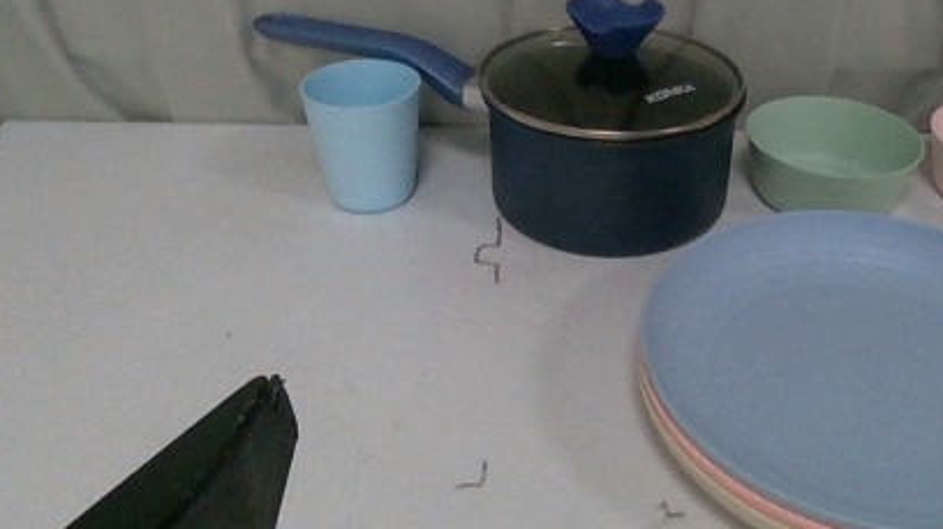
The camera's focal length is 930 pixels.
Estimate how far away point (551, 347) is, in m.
0.50
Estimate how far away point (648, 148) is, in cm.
52.9
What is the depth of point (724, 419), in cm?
43.9
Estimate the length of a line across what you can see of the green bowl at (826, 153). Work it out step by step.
Physical size ≈ 11.2 cm
Edges: (751, 152), (922, 156)
Size in the image = √((922 − 751)² + (156 − 152)²) = 171 px
